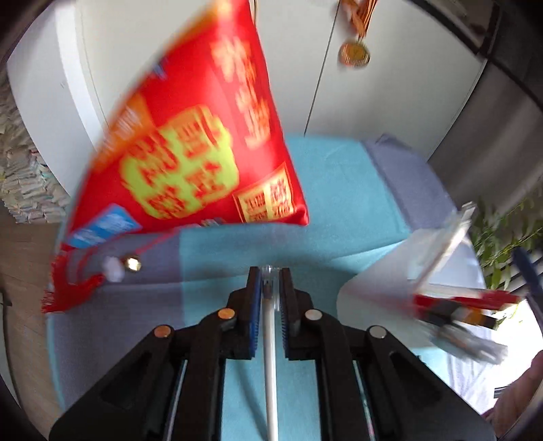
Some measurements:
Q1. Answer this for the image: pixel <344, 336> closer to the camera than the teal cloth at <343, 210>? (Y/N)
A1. Y.

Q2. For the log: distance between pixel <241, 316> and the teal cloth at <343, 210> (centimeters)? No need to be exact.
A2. Best guess: 18 cm.

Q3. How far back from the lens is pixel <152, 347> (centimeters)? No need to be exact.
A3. I'd estimate 5 cm.

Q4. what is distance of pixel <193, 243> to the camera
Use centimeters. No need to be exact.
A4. 18 cm from the camera.

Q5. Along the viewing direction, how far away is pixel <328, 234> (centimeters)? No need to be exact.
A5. Its depth is about 21 cm.

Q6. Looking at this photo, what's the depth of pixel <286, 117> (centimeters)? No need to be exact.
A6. Somewhere near 46 cm.

